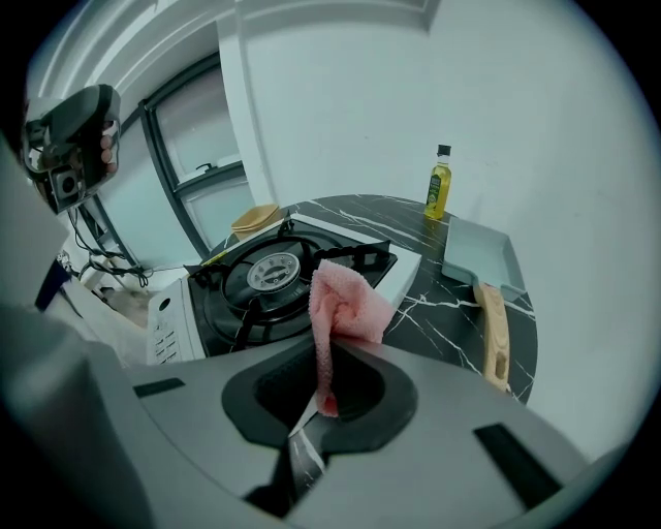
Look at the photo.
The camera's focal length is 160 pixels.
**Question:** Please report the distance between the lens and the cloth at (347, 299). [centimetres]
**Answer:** About 10.2 centimetres.

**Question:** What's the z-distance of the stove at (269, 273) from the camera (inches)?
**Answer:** 7.7 inches.

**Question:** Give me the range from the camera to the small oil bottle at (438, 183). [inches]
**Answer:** Approximately 13.7 inches.

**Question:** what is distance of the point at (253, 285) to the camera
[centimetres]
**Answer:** The depth is 16.9 centimetres.

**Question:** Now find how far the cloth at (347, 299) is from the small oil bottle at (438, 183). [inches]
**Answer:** About 17.6 inches, straight-line.

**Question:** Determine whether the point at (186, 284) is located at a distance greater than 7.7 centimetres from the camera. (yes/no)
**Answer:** Yes

